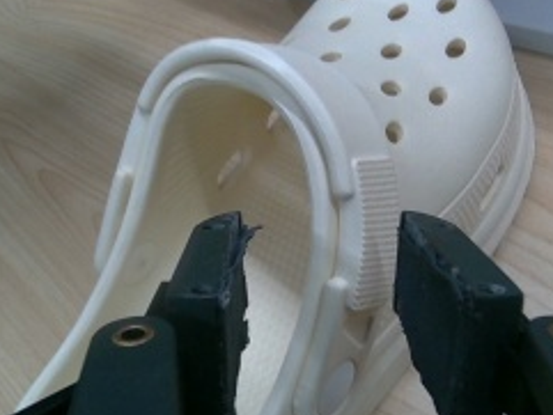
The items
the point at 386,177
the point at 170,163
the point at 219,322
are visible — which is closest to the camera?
the point at 219,322

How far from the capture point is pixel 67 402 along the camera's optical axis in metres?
0.065

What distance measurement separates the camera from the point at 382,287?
10.6cm

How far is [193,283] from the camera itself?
7.5cm

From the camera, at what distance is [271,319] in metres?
0.199

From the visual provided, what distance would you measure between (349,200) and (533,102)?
0.494 ft

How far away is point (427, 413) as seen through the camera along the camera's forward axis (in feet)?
0.538

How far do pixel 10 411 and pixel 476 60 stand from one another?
0.229m

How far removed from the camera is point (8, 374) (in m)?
0.219

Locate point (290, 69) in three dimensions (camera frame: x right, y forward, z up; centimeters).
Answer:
(0.3, 12.3, 3.4)

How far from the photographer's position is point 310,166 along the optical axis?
4.85 inches

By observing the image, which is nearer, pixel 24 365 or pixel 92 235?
pixel 24 365

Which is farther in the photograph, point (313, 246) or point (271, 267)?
point (271, 267)

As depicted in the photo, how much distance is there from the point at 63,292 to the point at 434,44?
0.637ft

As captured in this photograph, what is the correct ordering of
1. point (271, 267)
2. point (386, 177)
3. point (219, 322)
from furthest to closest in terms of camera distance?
point (271, 267), point (386, 177), point (219, 322)

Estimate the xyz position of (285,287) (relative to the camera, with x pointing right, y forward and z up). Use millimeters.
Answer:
(4, 205, -33)

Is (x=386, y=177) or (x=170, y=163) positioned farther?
(x=170, y=163)

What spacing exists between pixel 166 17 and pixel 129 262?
0.237 m

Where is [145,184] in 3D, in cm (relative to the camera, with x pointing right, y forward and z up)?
(-4.0, 15.3, 0.7)

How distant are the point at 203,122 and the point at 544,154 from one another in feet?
0.471

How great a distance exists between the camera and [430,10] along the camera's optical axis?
17.9 centimetres

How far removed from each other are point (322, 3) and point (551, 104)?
112 mm

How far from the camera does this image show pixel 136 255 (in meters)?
0.163
